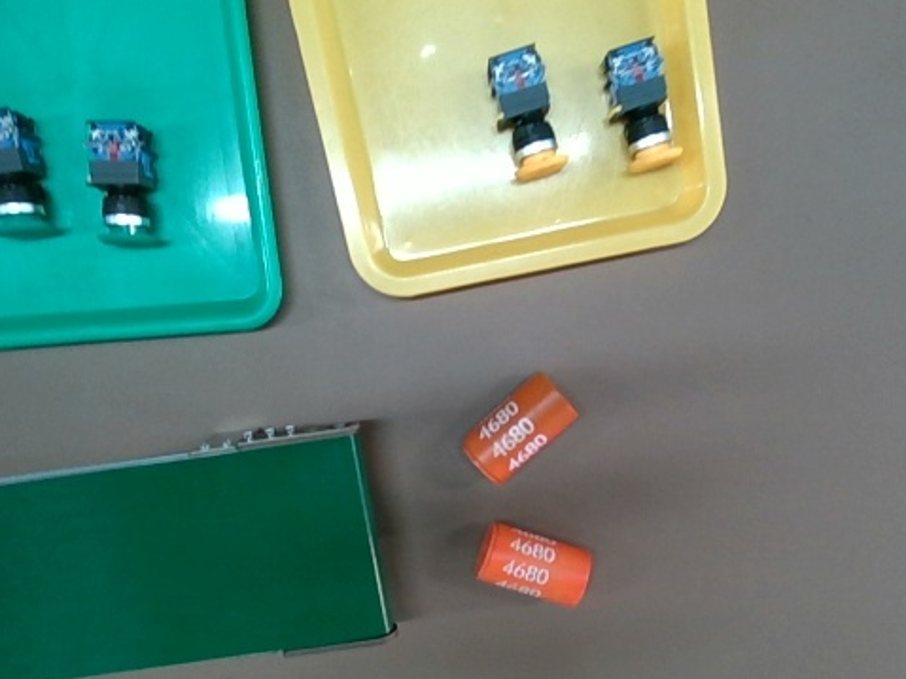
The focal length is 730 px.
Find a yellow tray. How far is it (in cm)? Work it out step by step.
Pixel: (453, 218)
Edge pixels: (323, 147), (718, 100)
Span in pixels = √((718 − 323)² + (147 − 100)²) = 398 px
Actual span ≈ 26.7 cm
Depth = focal length × actual span ÷ span in pixels = 730 × 26.7 ÷ 398 = 49.0 cm
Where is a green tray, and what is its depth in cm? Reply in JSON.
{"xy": [91, 294], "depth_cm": 53.2}
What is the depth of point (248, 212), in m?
0.522
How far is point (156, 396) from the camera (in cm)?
55.2
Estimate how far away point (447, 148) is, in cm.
51.7
